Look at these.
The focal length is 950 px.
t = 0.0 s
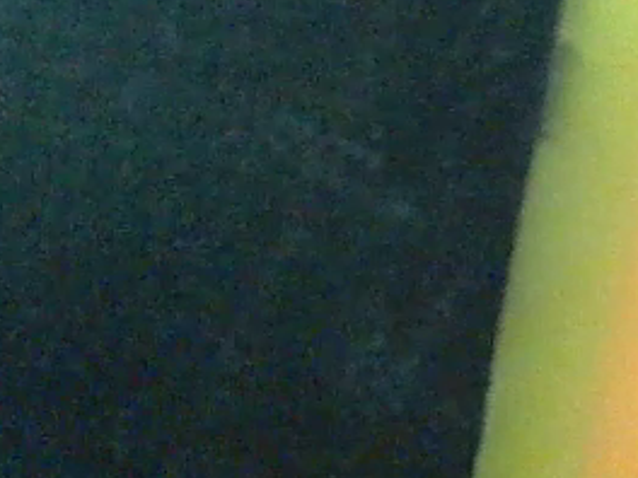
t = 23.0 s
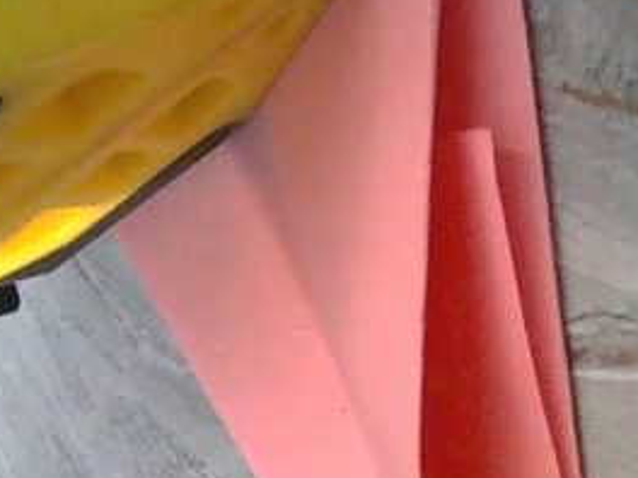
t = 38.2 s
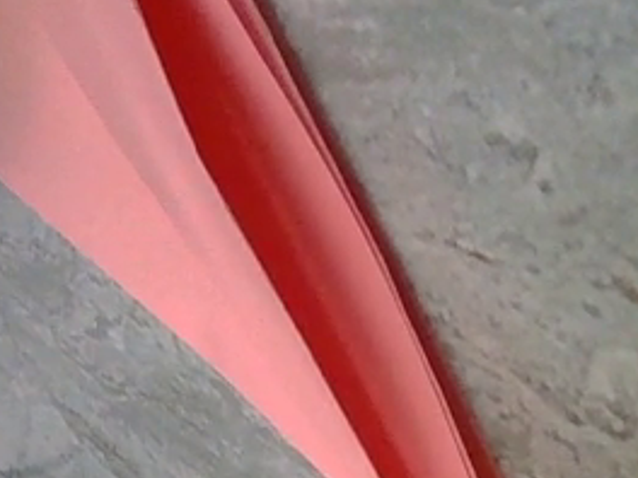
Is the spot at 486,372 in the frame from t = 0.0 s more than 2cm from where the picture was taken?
yes
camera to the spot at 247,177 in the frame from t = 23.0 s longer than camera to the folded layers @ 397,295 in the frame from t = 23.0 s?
yes
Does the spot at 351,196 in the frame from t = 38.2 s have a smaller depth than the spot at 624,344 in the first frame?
no
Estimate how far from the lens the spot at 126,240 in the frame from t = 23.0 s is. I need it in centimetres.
about 15.6cm
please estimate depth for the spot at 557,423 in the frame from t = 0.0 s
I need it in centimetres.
about 4.2cm
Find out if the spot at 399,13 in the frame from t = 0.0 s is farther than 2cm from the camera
yes
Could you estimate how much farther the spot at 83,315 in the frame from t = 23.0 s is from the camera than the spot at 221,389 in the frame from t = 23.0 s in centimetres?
about 5.2cm
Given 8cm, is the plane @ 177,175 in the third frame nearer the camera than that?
no
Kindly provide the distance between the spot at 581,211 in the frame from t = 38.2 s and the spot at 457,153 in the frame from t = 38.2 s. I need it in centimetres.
about 1.3cm
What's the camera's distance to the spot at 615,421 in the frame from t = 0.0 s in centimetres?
about 4.5cm
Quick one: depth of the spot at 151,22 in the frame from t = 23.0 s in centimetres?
about 7.6cm
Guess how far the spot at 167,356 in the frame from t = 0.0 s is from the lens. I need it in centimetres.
about 3.8cm
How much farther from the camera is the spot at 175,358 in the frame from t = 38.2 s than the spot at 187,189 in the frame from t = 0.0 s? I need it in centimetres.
11.2cm
